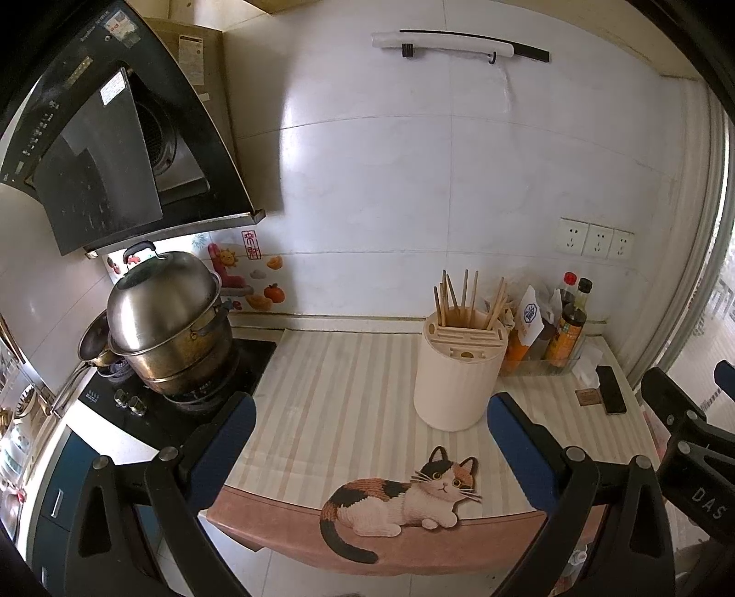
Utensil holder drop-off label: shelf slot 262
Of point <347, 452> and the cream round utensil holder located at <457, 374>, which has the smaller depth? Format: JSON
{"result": "cream round utensil holder located at <457, 374>"}

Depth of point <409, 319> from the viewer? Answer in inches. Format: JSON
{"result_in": 28.0}

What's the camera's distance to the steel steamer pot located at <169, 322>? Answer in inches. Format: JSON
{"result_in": 16.3}

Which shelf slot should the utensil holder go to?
The utensil holder should go to shelf slot 262.

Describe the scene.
A kitchen counter is covered by a striped mat with a cat picture on its front edge. A large metal pot sits on a black cooktop at the left under a range hood, and a cream holder with chopsticks stands near some bottles on the right. Black gripper parts with blue pads show at the bottom of the view.

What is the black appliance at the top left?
A range hood

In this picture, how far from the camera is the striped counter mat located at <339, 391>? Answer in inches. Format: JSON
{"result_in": 23.5}

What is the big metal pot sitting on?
The big metal pot is sitting on the black cooktop.

